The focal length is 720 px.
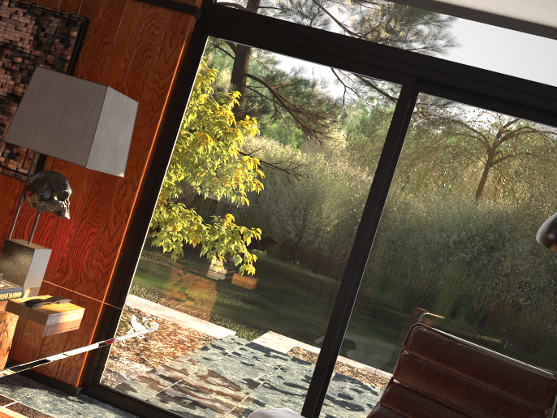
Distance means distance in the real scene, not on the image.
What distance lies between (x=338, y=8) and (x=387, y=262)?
122cm

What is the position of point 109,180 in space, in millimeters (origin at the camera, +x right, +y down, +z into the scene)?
(-830, -139, 3494)

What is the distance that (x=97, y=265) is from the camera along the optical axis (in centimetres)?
348

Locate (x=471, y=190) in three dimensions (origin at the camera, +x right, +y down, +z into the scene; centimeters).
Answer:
(87, -9, 331)

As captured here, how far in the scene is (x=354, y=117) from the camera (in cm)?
338

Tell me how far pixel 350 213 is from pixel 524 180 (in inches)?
31.0

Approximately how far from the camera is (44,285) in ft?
8.45

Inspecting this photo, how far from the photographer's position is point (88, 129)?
2.30 metres

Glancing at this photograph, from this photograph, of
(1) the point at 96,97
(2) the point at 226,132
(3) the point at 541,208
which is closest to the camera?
(1) the point at 96,97

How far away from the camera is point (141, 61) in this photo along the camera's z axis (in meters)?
3.50

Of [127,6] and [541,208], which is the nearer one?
[541,208]

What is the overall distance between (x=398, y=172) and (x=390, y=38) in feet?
2.06

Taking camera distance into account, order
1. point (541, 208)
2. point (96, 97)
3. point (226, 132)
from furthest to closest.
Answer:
point (226, 132), point (541, 208), point (96, 97)

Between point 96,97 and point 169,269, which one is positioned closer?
point 96,97

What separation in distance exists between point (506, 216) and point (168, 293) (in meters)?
1.61

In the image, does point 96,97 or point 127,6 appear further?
point 127,6

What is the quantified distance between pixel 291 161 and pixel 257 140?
197mm

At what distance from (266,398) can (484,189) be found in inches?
54.6

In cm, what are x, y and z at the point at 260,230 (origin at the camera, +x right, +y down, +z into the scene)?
(-9, 10, 343)

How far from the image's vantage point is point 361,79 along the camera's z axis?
11.1 ft

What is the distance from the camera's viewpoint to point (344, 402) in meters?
3.35

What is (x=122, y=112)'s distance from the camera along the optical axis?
246cm

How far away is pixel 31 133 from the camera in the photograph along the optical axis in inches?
91.9
